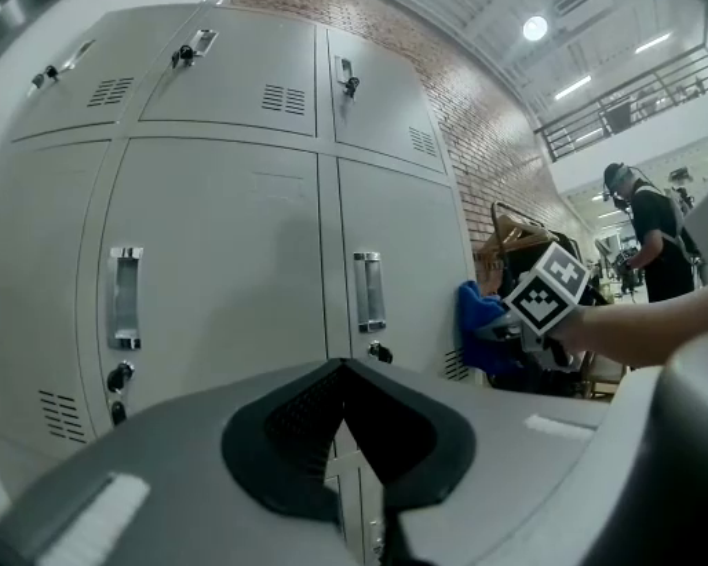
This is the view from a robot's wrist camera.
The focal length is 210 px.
As for the doors at pixel (221, 256) and the blue cloth at pixel (473, 307), the farther away is the blue cloth.
The distance from the doors at pixel (221, 256) to the blue cloth at pixel (473, 307) is 37 centimetres.
Measured from the camera, the spot at (482, 218) is 145 centimetres away.
Straight-line distance, the spot at (345, 327) to the spot at (431, 316): 15 centimetres.
The spot at (317, 207) lies at roughly 26 centimetres from the camera.
As far as I can tell, the spot at (431, 316) is 33 centimetres from the camera.
Of the spot at (345, 327) and the spot at (216, 313), the one farther from the camera is the spot at (345, 327).
